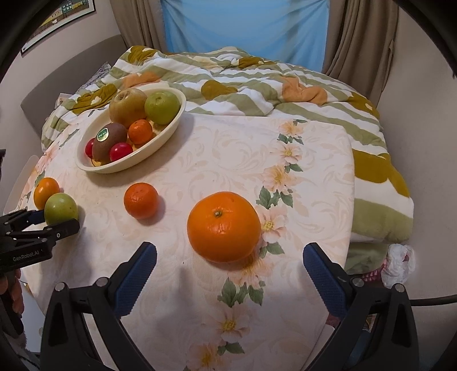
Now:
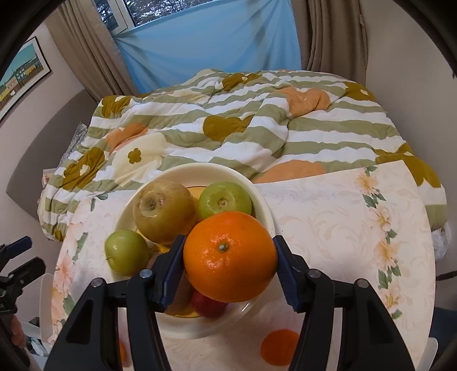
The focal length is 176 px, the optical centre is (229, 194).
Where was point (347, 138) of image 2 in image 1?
hidden
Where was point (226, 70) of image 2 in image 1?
[249, 53]
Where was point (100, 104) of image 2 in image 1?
[129, 50]
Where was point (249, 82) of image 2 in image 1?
[262, 65]
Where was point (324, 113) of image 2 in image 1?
[315, 107]
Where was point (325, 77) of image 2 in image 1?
[336, 83]
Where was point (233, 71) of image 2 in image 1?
[255, 55]
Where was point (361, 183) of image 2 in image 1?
[285, 128]
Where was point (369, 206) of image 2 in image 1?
[279, 140]
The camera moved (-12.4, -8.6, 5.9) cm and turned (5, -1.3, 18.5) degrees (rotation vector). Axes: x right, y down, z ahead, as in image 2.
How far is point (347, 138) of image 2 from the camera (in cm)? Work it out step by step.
Same point in image 1: hidden, so can't triangulate
Depth by eye ≈ 45.1 cm
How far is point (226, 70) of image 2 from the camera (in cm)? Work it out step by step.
Same point in image 1: (249, 53)
Lens distortion: too large to triangulate
Depth by eye ≈ 107.3 cm
